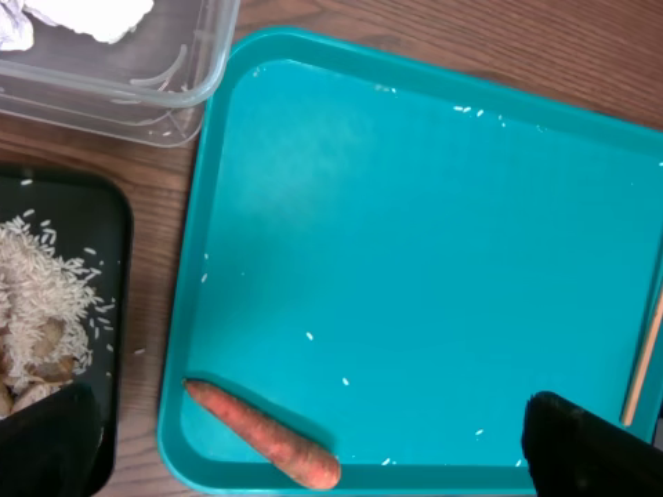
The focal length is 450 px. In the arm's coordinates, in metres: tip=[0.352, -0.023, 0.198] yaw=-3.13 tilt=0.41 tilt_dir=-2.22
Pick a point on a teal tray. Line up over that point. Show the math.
Teal tray: at (433, 220)
Going straight down, the gripper lands at: (232, 259)
Error right in the picture ~ 0.142 m
Error up in the picture ~ 0.024 m
Picture right, in the arm's axes = (cos(yaw), sin(yaw)) = (cos(-3.13), sin(-3.13)) = (-1.000, -0.012)
Picture up, in the arm's axes = (-sin(yaw), cos(yaw)) = (0.012, -1.000)
Move = error right * picture right + error up * picture up = 0.142 * (-1.000, -0.012) + 0.024 * (0.012, -1.000) = (-0.142, -0.026) m
New position = tip + move = (0.352, -0.023) + (-0.142, -0.026) = (0.210, -0.049) m
Length of the move = sqrt((-0.142)**2 + (-0.026)**2) = 0.144 m
Lined up to begin with (within 0.02 m)? 0.144 >= 0.02, so no
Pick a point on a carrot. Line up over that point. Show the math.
Carrot: at (299, 456)
Going straight down, the gripper lands at: (232, 259)
Error right in the picture ~ 0.039 m
Error up in the picture ~ -0.130 m
Picture right, in the arm's axes = (cos(yaw), sin(yaw)) = (cos(-3.13), sin(-3.13)) = (-1.000, -0.012)
Picture up, in the arm's axes = (-sin(yaw), cos(yaw)) = (0.012, -1.000)
Move = error right * picture right + error up * picture up = 0.039 * (-1.000, -0.012) + (-0.130) * (0.012, -1.000) = (-0.041, 0.130) m
New position = tip + move = (0.352, -0.023) + (-0.041, 0.130) = (0.311, 0.107) m
Length of the move = sqrt((-0.041)**2 + 0.130**2) = 0.136 m
Lined up to begin with (within 0.02 m)? 0.136 >= 0.02, so no
